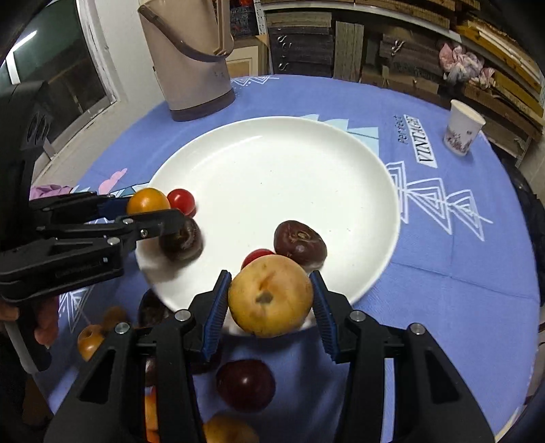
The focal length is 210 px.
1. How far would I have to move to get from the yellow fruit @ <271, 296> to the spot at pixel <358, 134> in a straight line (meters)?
They're about 0.287 m apart.
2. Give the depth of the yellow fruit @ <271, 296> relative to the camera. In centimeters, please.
Maybe 9.7 cm.
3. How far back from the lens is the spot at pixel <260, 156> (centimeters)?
Around 25.5 cm.
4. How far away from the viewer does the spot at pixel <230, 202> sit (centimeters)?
Close to 22.1 cm.
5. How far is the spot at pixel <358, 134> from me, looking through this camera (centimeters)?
About 28.0 cm from the camera.
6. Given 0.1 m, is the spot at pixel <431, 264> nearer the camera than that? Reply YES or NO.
NO.
